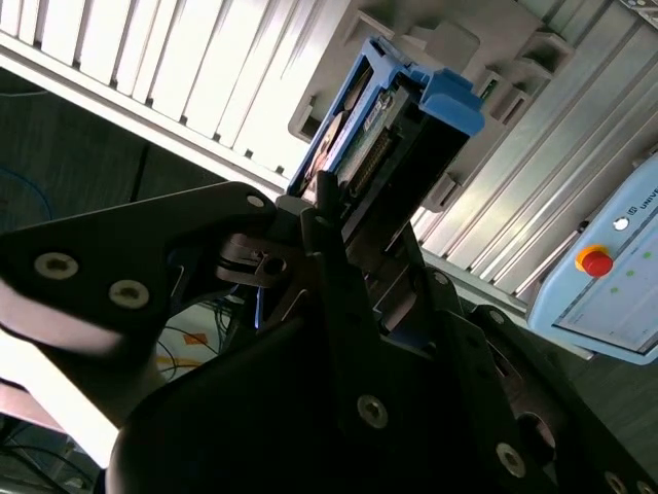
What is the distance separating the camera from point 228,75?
0.425 m

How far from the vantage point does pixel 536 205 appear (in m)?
0.487

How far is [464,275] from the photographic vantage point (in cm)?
54.1

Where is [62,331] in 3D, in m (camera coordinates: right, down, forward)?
(-0.043, 0.014, 0.065)

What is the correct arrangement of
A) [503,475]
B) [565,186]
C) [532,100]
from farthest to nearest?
[565,186] > [532,100] > [503,475]

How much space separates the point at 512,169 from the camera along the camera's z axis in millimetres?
466

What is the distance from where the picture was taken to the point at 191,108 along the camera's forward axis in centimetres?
44.4

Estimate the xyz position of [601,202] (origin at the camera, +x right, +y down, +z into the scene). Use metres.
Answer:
(0.328, -0.051, 0.482)

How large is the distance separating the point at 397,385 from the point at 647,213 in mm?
505

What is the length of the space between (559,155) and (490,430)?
466 millimetres

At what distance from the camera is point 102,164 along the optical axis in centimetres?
134.2

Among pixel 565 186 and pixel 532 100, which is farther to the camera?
pixel 565 186

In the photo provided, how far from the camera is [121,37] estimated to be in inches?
16.14

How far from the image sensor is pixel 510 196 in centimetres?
48.3

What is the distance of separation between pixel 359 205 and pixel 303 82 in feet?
1.097

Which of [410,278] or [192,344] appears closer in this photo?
[410,278]

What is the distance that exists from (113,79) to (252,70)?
15.3 centimetres

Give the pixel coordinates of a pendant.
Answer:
[617, 279]

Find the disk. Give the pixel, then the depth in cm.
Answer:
(396, 135), 12.6 cm
